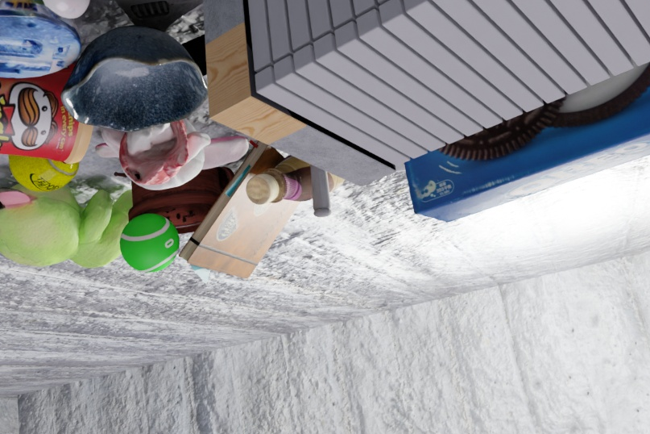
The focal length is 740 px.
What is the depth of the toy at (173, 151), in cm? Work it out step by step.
Endpoints: (100, 155), (249, 141)
Actual span ≈ 14.4 cm
Span in pixels = sqrt((249 - 100)^2 + (155 - 141)^2) = 150 px
Depth = focal length * actual span / span in pixels = 740 * 14.4 / 150 = 71.0 cm
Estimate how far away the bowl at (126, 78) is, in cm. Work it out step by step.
Endpoints: (62, 93), (207, 93)
Actual span ≈ 11.2 cm
Span in pixels = 207 - 62 = 145 px
Depth = focal length * actual span / span in pixels = 740 * 11.2 / 145 = 57.2 cm
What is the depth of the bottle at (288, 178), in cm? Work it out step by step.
Endpoints: (246, 189), (343, 180)
Actual span ≈ 11.4 cm
Span in pixels = sqrt((343 - 246)^2 + (189 - 180)^2) = 97 px
Depth = focal length * actual span / span in pixels = 740 * 11.4 / 97 = 87.0 cm
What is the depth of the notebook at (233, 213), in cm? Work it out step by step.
Endpoints: (275, 150), (195, 267)
Actual span ≈ 17.8 cm
Span in pixels = sqrt((275 - 195)^2 + (267 - 150)^2) = 142 px
Depth = focal length * actual span / span in pixels = 740 * 17.8 / 142 = 92.8 cm
